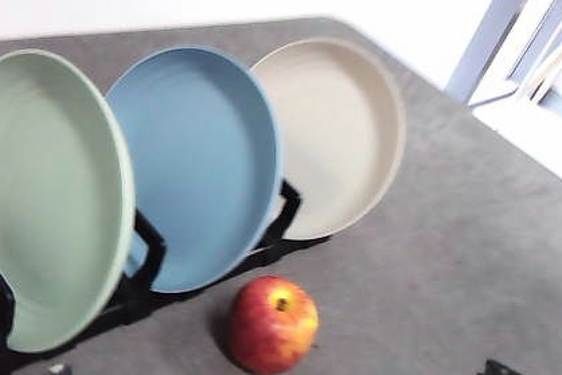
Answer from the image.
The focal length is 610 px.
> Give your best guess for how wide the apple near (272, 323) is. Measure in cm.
approx. 6.8 cm
